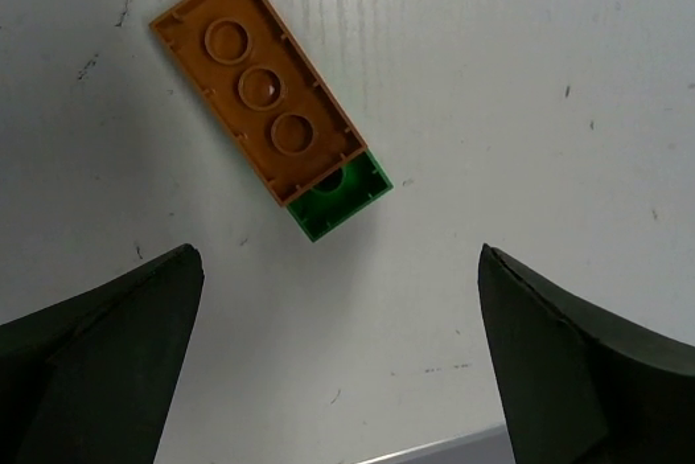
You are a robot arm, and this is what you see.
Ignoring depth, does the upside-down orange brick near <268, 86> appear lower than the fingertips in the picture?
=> no
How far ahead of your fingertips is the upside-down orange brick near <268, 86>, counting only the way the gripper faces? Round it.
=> 0.04 m
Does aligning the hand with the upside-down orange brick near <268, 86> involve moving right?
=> no
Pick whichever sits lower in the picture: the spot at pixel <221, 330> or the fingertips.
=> the spot at pixel <221, 330>
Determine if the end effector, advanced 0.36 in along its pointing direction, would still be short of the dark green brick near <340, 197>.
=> yes
